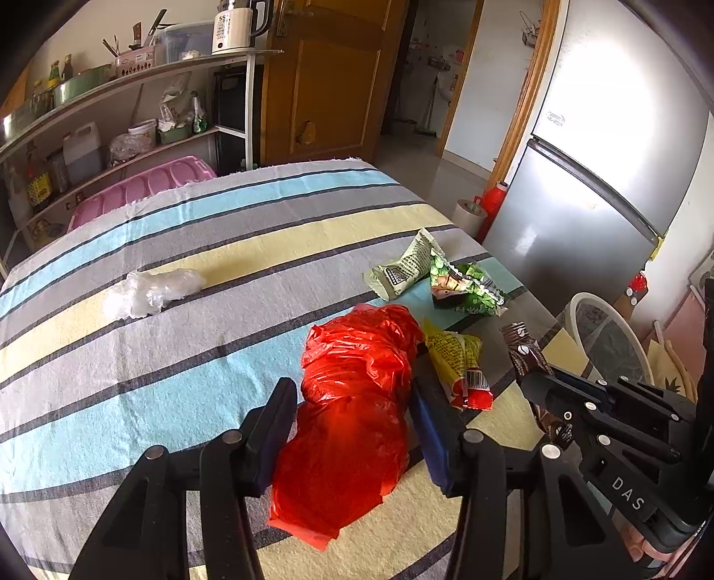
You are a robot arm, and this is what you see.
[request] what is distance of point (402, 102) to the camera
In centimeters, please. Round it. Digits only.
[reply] 246
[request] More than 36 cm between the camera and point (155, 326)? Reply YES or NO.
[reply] NO
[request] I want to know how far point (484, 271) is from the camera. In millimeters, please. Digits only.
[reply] 158
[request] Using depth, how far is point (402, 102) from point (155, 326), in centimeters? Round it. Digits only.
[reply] 343
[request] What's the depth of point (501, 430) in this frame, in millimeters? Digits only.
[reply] 138
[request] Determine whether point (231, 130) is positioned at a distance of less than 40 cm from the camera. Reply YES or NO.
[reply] NO
